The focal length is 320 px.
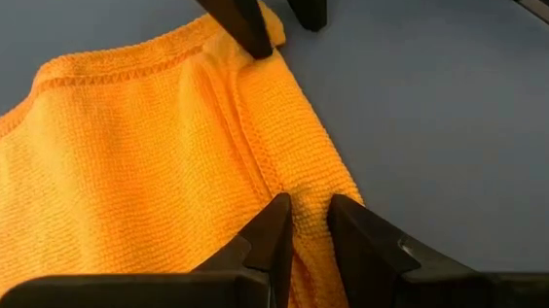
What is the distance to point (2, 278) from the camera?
12.0 centimetres

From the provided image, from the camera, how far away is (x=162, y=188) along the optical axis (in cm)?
12.7

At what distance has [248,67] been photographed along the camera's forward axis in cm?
13.8

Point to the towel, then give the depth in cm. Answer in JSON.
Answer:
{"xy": [304, 200], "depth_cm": 11.3}

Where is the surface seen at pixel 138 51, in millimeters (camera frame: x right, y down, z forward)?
(-63, -47, 147)

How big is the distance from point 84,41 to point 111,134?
5.3 centimetres

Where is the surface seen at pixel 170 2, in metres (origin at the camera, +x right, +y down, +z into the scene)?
(-0.050, -0.073, 0.153)

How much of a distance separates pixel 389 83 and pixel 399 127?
0.02 meters

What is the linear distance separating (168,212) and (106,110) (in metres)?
0.06

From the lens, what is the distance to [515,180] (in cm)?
10.7

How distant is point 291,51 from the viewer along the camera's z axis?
0.450ft

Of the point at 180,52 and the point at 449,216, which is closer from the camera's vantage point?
the point at 449,216

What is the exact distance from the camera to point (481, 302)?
36 millimetres

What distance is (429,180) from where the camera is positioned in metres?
0.11

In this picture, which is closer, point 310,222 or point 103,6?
point 310,222

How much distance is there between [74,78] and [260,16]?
88 millimetres

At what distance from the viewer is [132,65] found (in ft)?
0.48
